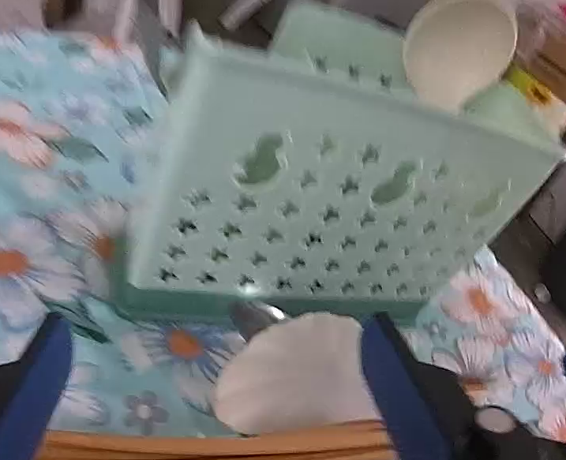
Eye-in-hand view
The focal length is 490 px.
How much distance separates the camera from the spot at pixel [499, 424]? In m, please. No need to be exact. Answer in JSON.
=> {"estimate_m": 0.07}
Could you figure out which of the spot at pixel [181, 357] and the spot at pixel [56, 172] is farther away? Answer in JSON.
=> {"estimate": "spot at pixel [56, 172]"}
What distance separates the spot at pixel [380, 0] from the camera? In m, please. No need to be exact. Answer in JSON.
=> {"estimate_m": 1.94}
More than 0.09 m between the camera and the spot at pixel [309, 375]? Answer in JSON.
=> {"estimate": true}
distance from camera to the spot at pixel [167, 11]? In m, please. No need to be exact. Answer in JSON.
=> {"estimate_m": 1.72}
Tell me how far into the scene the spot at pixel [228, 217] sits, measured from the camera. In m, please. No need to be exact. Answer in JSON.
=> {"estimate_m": 0.18}
